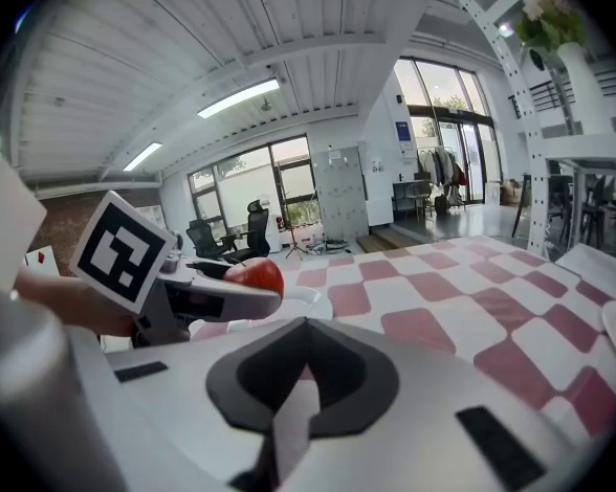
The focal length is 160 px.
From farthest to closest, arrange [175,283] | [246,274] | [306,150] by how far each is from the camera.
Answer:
[306,150] > [246,274] > [175,283]

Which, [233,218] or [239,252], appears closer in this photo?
[239,252]

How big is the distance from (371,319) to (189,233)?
3397mm

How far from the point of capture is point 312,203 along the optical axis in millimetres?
3572

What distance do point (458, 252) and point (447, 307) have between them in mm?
214

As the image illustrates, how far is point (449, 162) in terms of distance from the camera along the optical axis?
8.335ft

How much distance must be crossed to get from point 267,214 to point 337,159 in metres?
1.679

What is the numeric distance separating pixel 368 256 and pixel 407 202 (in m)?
3.334

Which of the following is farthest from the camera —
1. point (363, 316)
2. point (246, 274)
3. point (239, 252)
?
point (239, 252)

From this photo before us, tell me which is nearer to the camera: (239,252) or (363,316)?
(363,316)

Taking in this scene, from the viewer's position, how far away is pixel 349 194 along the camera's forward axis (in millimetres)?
2831

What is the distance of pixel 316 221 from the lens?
12.042ft

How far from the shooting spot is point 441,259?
0.925 ft

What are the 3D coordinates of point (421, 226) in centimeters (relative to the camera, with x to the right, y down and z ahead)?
(182.9, -30.9, 221.5)

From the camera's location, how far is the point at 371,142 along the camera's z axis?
266.0cm

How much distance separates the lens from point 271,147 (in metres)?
3.277

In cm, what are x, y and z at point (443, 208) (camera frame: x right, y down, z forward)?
(296.7, -80.9, 278.4)

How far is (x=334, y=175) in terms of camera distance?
2.773 metres

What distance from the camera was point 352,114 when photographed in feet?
8.739

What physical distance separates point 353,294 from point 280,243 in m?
3.222

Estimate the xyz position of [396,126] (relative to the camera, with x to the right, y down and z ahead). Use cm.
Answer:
(190.0, -259.0, 265.3)

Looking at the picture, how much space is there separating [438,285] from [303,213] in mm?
3560

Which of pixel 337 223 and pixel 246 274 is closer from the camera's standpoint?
pixel 246 274
